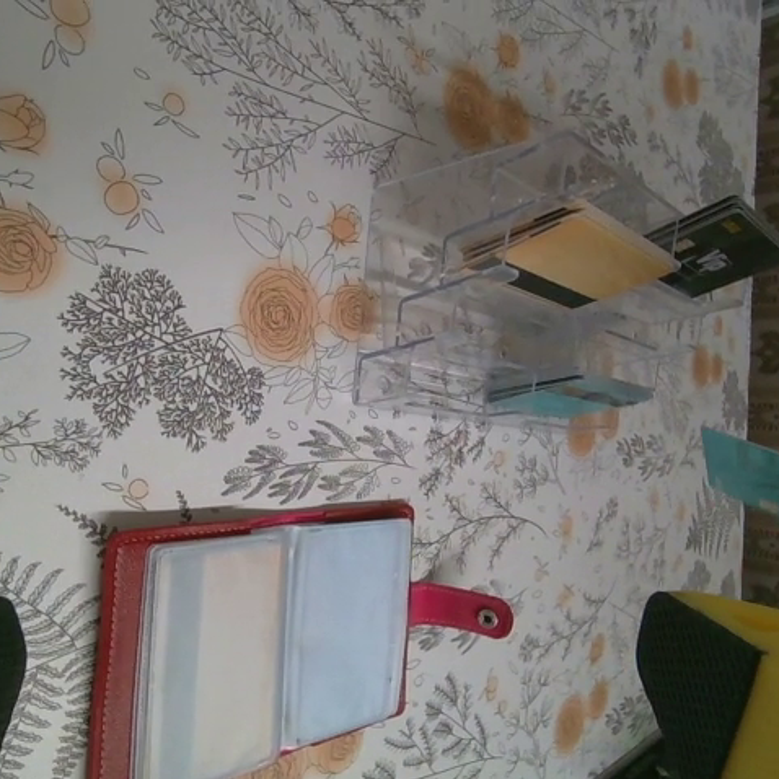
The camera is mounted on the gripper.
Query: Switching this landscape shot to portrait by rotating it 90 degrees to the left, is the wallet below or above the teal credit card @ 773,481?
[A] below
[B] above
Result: A
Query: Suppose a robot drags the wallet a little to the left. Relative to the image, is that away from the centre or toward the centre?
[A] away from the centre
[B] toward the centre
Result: A
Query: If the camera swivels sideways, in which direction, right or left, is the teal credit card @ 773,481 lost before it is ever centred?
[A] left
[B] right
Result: A
